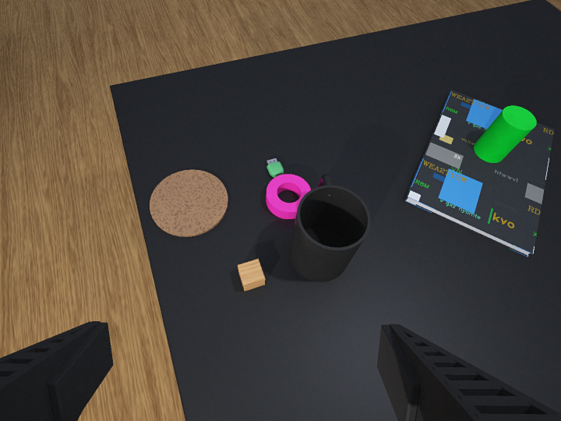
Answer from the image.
Query: How far away does the coaster seen at (x=188, y=203) sit from the point where this was shot in mm?
Result: ~449 millimeters
Query: Need the farther of the block seen at (x=251, y=274) and the spot at pixel (x=0, y=207) from the camera.
Result: the spot at pixel (x=0, y=207)
Query: Which is closest to the camera between the plug seen at (x=274, y=168) and the spot at pixel (x=170, y=295)?
Result: the spot at pixel (x=170, y=295)
